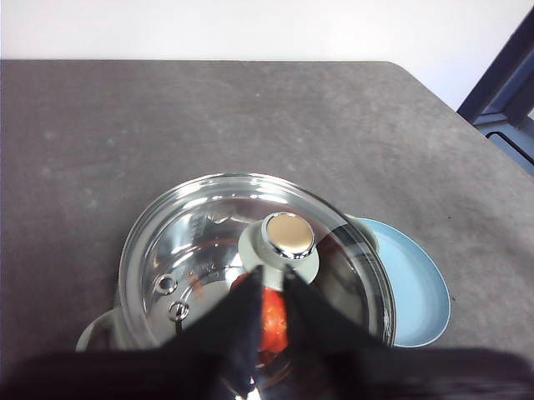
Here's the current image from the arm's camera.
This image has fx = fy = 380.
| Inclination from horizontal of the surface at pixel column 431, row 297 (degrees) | 28 |
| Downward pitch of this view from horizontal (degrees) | 43 |
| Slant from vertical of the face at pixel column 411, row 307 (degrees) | 87 |
